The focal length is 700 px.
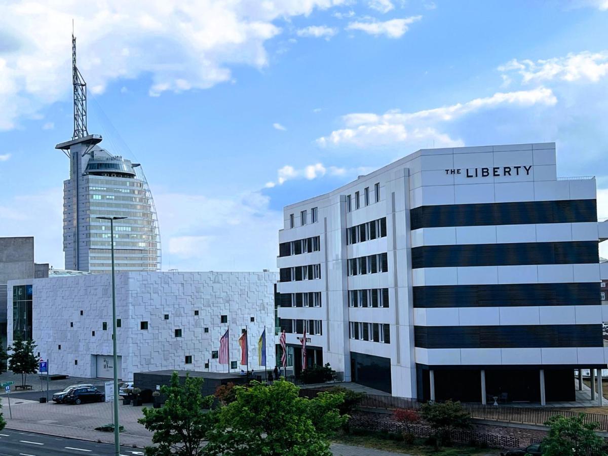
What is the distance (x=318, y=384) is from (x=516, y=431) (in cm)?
2647

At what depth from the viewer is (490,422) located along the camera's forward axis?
44.4m

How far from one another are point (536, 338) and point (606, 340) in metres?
10.8

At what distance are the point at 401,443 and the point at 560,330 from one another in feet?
50.0

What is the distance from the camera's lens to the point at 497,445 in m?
43.6

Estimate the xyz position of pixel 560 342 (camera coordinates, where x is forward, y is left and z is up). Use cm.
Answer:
(5181, -1895, -849)

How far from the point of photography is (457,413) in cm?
4428

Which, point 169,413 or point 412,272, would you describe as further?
point 412,272

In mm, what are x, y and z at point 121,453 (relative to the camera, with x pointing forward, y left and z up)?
(45000, 11707, -14507)

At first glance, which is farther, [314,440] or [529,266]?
[529,266]

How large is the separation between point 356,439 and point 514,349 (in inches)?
544

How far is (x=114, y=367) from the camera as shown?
36.8 metres

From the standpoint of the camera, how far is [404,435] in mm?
47094

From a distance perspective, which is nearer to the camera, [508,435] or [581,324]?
[508,435]

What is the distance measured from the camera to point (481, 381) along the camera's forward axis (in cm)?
5384

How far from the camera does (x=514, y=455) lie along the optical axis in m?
40.4

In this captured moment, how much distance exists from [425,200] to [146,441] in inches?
1072

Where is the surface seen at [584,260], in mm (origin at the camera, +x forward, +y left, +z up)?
(52344, -21003, -2405)

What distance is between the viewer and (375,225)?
63.1 m

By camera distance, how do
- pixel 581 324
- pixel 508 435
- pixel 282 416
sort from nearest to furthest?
pixel 282 416 < pixel 508 435 < pixel 581 324

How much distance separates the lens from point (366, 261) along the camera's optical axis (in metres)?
65.5

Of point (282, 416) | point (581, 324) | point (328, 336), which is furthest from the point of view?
point (328, 336)

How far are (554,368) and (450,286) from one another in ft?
31.6
